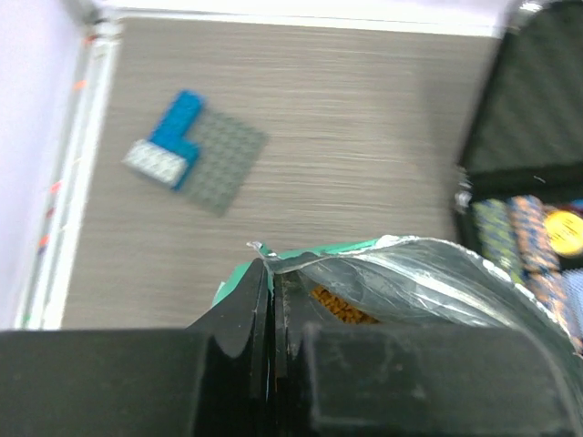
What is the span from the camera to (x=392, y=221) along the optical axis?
51.1 centimetres

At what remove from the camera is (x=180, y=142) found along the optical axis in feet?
1.637

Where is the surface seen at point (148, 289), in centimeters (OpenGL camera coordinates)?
(-17.6, -8.6, -47.5)

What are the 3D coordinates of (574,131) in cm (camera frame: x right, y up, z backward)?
(32.6, 10.1, -46.2)

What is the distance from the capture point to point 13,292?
1.622 ft

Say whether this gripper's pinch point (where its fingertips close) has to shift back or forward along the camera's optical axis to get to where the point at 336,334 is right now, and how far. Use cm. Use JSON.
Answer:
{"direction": "back", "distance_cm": 11.5}

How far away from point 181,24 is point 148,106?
0.147m

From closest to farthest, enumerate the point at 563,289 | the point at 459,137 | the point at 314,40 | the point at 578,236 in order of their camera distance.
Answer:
the point at 563,289, the point at 578,236, the point at 459,137, the point at 314,40

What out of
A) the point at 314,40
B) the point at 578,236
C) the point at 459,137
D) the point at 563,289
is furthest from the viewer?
the point at 314,40

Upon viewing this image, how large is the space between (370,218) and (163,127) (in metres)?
0.291

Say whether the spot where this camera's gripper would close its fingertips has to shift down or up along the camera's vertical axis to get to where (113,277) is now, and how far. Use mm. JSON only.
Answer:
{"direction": "down", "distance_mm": 54}

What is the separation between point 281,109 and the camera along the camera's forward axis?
55.1 cm

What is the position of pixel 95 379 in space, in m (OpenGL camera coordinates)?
(-0.016, -0.013, -0.031)

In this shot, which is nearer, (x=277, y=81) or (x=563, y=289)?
(x=563, y=289)

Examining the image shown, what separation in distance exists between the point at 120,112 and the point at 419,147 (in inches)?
16.40

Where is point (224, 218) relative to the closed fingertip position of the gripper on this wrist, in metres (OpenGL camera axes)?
(-0.078, 0.019, -0.355)

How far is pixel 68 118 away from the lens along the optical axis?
0.566 m

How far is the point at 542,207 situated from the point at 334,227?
257 mm

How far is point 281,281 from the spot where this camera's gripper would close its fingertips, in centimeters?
3.3

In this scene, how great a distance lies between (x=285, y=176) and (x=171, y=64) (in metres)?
0.241

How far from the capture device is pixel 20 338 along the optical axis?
0.108 ft

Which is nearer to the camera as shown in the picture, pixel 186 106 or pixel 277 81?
pixel 186 106

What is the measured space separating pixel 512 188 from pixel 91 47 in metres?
0.631

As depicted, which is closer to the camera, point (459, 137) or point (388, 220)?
point (388, 220)

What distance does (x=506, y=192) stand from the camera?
48.8 cm

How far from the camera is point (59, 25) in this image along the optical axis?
56.0cm

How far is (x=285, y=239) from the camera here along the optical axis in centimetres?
49.9
